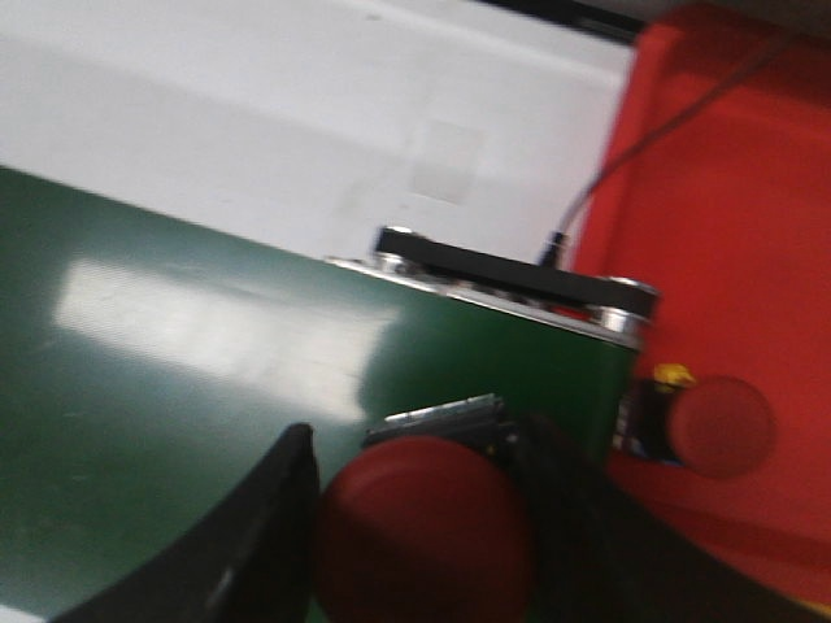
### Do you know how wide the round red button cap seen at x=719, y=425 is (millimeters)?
38 mm

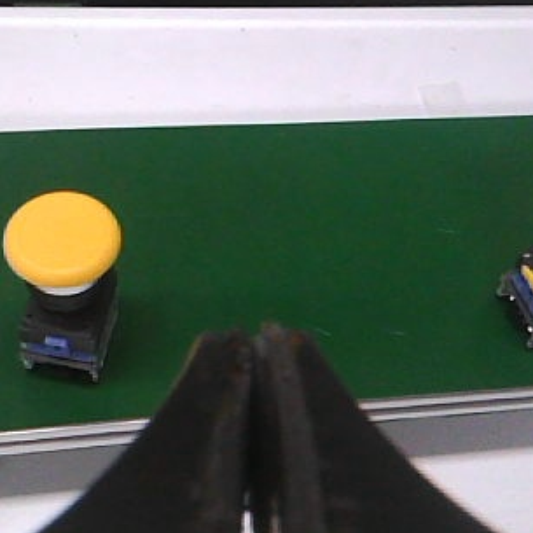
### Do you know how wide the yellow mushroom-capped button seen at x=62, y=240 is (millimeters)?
39 mm

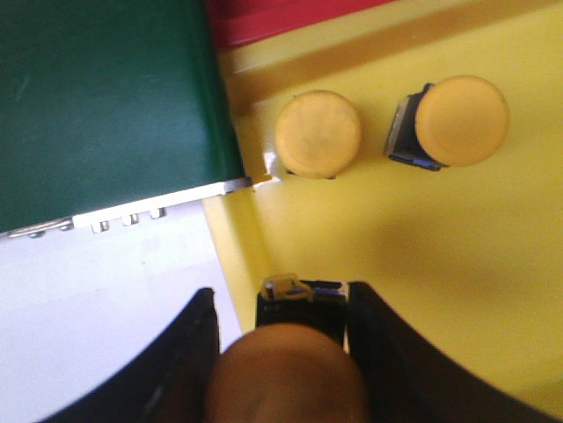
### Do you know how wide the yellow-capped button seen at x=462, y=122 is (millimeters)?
38 mm

